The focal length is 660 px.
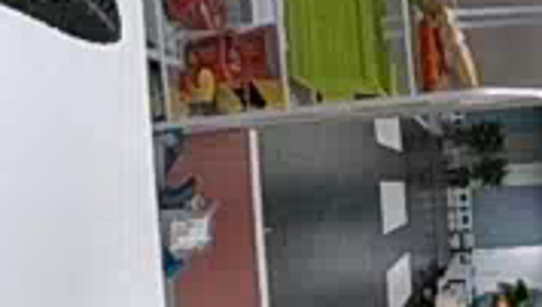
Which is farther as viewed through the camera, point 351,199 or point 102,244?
point 351,199

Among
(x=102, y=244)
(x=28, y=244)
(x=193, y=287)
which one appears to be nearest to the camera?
(x=28, y=244)

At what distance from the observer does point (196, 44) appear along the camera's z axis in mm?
1619

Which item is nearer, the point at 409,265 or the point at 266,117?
the point at 266,117

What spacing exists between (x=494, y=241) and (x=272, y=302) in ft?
28.347

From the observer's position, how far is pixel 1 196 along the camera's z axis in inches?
14.97

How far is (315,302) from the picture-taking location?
13.185 ft

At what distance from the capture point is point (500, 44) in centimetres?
195.6

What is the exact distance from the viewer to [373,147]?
6.489 m

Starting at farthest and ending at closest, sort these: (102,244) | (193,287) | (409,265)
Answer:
1. (409,265)
2. (193,287)
3. (102,244)

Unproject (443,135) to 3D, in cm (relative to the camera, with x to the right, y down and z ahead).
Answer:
(315.3, -33.9, 1178.8)

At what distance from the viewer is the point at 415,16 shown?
1.469 meters

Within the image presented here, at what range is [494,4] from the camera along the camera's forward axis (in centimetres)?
197.5

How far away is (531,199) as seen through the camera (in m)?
10.814

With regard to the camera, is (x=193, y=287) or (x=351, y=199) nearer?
(x=193, y=287)

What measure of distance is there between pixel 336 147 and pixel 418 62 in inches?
139.56

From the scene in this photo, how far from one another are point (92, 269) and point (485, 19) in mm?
1614

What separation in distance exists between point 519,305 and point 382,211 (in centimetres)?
410.0

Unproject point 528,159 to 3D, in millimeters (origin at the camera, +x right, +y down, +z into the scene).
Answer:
(4570, 95, 11207)

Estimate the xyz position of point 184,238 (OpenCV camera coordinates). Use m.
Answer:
(-0.264, 0.270, 2.127)

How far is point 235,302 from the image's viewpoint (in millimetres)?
2883

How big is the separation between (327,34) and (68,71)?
3.450ft

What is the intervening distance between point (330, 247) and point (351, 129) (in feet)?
4.404
